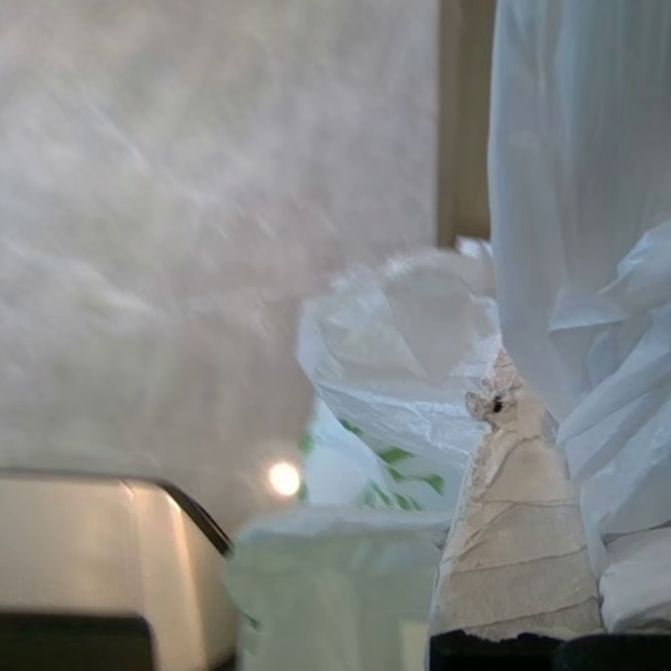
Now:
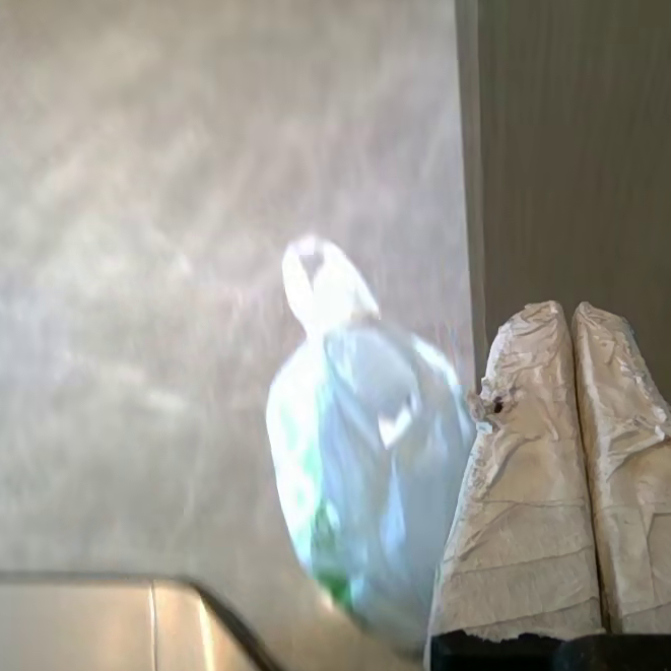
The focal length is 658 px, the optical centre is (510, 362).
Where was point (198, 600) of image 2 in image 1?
[170, 498]
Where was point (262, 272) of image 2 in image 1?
[220, 175]
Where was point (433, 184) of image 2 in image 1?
[399, 93]
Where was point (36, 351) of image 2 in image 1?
out of view
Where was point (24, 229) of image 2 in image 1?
out of view
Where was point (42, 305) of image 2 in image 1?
out of view
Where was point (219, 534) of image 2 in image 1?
[180, 433]
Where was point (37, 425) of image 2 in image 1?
out of view
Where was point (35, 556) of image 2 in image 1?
out of view
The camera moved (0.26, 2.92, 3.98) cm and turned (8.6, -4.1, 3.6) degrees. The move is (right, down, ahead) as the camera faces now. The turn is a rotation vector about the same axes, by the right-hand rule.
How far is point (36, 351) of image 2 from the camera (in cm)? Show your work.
Same point in image 1: out of view, so can't triangulate
Depth by eye ~ 84.7 cm
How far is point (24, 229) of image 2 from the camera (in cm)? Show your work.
Same point in image 1: out of view, so can't triangulate
Depth by eye ~ 95.0 cm
